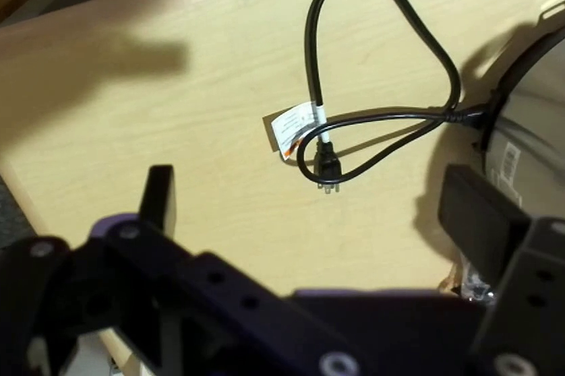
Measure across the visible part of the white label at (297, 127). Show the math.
Physical span: about 4.8 cm
Edge pixels: (276, 140), (315, 118)
Span in the image = sqrt((315 - 276)^2 + (140 - 118)^2) = 45 px
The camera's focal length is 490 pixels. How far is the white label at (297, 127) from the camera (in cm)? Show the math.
Depth = focal length * physical span / span in the image = 490 * 4.8 / 45 = 52.3 cm
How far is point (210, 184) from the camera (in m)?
0.564
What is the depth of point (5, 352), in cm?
7.9
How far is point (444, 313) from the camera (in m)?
0.092
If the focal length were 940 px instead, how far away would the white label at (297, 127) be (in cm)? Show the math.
Depth = focal length * physical span / span in the image = 940 * 4.8 / 45 = 100.3 cm
